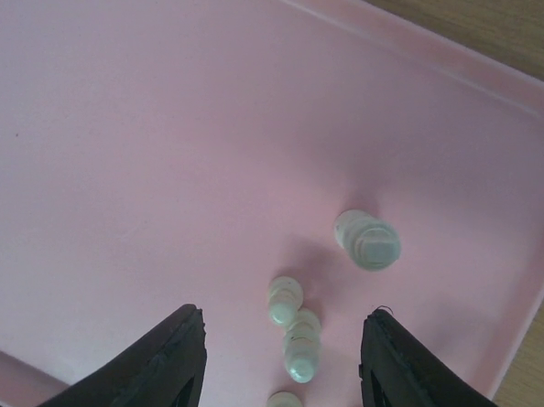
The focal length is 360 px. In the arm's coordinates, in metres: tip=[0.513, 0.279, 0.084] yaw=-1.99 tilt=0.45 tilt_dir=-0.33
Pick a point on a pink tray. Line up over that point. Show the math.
Pink tray: at (189, 128)
Where the gripper would land: (293, 279)
Offset right in the image ~ -0.047 m
Offset up in the image ~ 0.066 m
Image right, in the arm's axes = (cos(yaw), sin(yaw)) = (cos(-1.99), sin(-1.99)) = (-0.407, -0.913)
Image up, in the arm's axes = (-sin(yaw), cos(yaw)) = (0.913, -0.407)
Move = offset right * image right + offset up * image up = -0.047 * (-0.407, -0.913) + 0.066 * (0.913, -0.407) = (0.079, 0.016) m
Target = tip + move = (0.513, 0.279) + (0.079, 0.016) = (0.592, 0.295) m
Distance to move = sqrt(0.079**2 + 0.016**2) = 0.081 m
Lined up already (within 0.02 m)? 0.081 >= 0.02, so no
